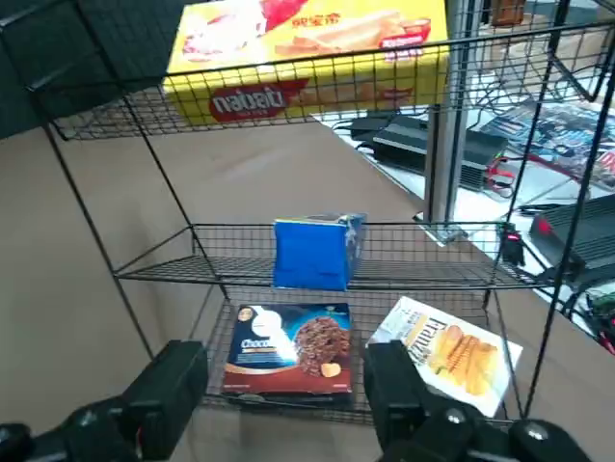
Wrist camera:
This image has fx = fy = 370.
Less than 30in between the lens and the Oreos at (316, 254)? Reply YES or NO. YES
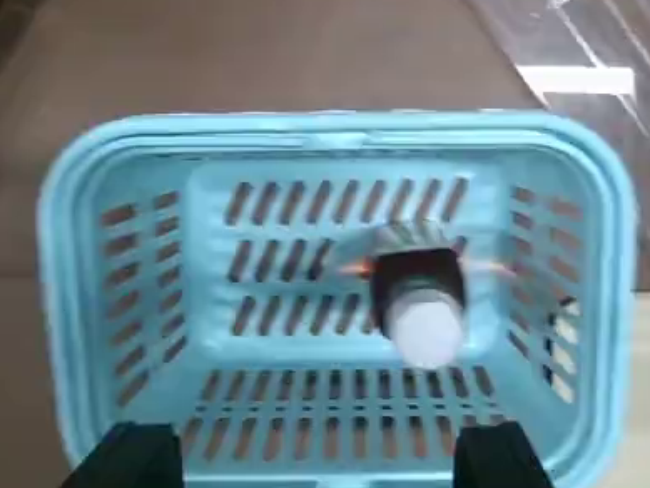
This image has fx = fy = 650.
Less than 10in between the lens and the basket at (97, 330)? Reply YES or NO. NO
